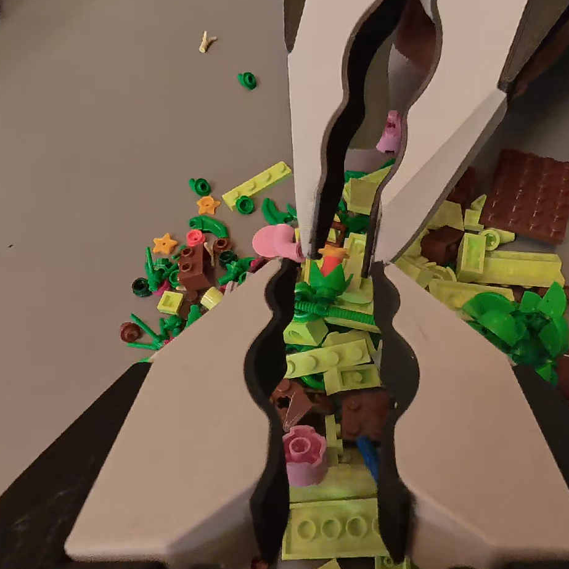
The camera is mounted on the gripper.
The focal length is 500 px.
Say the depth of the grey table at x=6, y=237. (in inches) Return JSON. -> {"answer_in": 9.2}
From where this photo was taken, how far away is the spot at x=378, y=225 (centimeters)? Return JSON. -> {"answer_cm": 14.7}
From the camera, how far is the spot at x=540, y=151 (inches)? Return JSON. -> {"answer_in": 8.4}
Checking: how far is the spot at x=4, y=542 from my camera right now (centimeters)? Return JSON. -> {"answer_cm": 6.7}
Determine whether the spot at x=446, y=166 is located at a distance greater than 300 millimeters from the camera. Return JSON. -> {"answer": false}
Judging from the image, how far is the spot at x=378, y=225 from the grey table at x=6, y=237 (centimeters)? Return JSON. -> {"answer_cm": 17.1}
